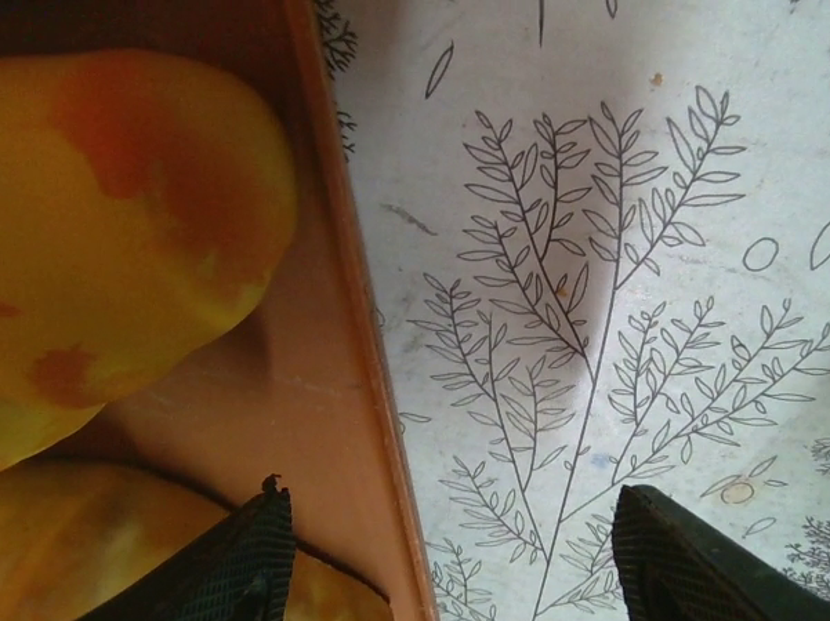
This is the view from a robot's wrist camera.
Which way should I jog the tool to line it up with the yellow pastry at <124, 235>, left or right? left
